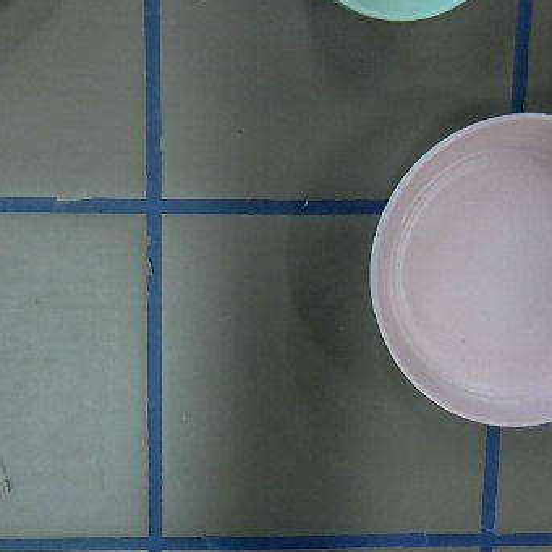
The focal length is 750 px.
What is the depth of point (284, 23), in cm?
48.5
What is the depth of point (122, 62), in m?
0.485
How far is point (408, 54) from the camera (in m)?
0.492
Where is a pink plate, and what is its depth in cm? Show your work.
Location: (520, 251)
Endpoints: (520, 114), (520, 424)
Size in pixels = 424 - 114 = 310 px
True size ≈ 20.7 cm
Depth = focal length × true size / size in pixels = 750 × 20.7 / 310 = 50.1 cm
